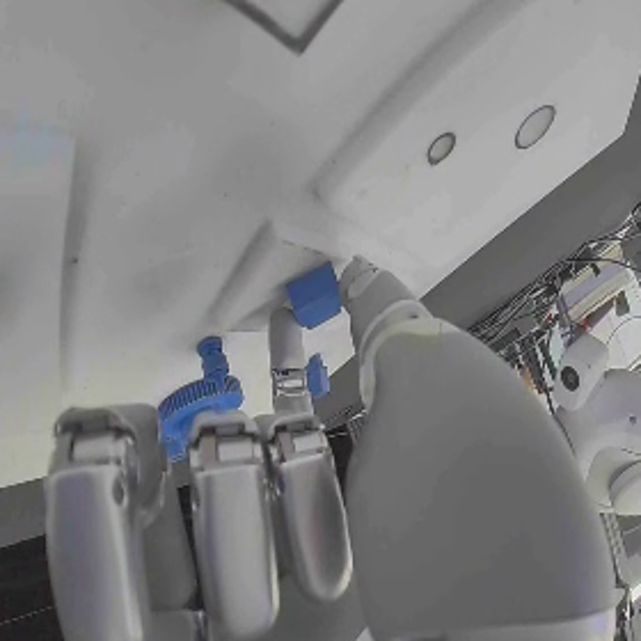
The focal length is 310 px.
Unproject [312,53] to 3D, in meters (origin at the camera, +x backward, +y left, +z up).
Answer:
(-0.071, 0.004, 0.056)

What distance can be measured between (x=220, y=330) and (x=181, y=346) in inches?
0.83

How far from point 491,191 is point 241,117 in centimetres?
12.9

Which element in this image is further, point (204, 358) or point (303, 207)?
point (204, 358)

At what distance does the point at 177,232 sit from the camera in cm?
9.8

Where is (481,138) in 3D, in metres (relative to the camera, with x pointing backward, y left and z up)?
(-0.106, -0.061, 0.061)

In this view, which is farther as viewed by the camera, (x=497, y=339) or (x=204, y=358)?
(x=497, y=339)

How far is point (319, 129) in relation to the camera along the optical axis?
0.300 ft

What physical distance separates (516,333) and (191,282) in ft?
1.937

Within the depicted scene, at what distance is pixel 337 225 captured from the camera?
0.129 m

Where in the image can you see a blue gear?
(200,408)

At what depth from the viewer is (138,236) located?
0.090 m

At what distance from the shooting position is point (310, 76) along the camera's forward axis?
0.076 m

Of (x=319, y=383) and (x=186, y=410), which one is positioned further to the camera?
(x=319, y=383)

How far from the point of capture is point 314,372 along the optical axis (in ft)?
0.795

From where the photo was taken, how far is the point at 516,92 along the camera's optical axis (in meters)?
0.090

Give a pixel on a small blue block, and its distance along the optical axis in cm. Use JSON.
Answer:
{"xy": [312, 294], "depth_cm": 12.9}

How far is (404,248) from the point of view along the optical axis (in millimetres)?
157

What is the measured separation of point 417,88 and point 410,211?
0.171ft
